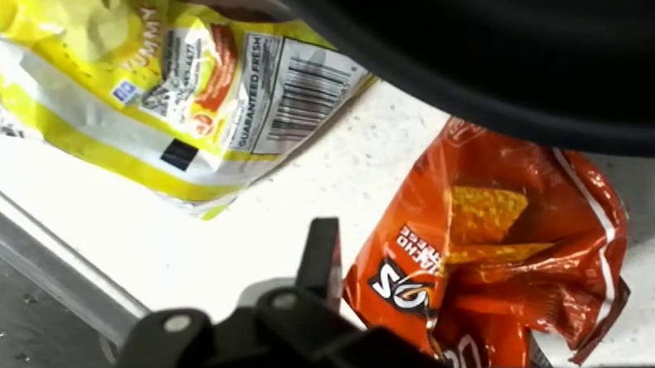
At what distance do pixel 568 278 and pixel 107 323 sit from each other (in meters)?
0.27

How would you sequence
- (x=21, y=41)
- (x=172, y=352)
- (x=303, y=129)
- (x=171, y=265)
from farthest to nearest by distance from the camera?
(x=171, y=265) → (x=303, y=129) → (x=21, y=41) → (x=172, y=352)

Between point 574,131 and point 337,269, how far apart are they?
0.266 feet

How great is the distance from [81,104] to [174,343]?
120 mm

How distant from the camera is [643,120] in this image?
16.5cm

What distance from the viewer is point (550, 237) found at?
0.650 feet

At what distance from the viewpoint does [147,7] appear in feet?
0.61

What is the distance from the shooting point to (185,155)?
0.21 m

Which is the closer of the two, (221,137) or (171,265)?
(221,137)

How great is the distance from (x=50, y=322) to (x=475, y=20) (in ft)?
1.70

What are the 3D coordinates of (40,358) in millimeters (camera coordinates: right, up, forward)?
(-272, -167, 615)

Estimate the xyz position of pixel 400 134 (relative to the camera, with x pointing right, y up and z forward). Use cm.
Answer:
(3.0, 2.1, 25.1)

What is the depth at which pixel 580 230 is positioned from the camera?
197 millimetres

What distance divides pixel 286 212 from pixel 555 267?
5.17 inches

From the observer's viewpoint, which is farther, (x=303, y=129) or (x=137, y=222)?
(x=137, y=222)

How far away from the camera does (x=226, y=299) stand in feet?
1.09

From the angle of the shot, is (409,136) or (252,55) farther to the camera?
(409,136)

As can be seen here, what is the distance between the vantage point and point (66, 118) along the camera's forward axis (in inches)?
7.87

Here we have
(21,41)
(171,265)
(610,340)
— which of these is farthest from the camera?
(171,265)

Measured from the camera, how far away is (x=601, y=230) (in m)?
0.20

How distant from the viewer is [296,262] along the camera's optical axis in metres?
0.31

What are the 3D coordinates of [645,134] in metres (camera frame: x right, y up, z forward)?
(0.090, 0.014, 0.163)
